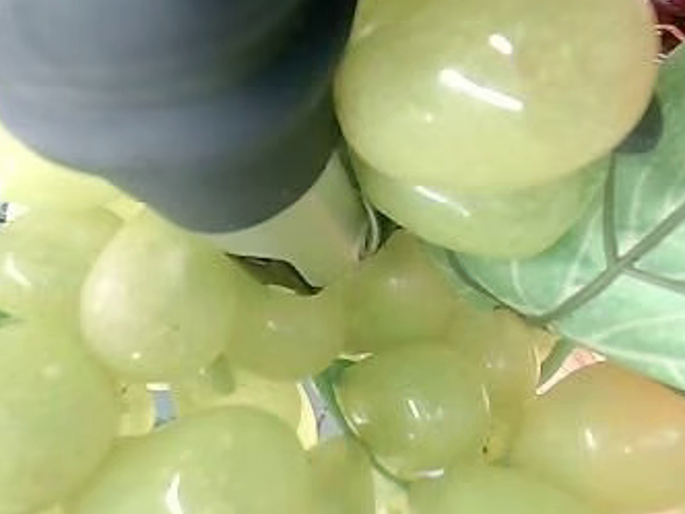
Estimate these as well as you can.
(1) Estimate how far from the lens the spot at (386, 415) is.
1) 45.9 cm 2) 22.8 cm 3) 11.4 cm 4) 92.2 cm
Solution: 3
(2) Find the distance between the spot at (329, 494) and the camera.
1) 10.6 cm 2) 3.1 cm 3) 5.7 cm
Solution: 1
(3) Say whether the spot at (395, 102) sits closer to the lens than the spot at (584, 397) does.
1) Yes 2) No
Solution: 1
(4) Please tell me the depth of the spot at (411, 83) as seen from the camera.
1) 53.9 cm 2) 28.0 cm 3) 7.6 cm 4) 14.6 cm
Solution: 3
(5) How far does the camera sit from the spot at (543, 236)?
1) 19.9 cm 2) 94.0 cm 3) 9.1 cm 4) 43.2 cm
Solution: 3
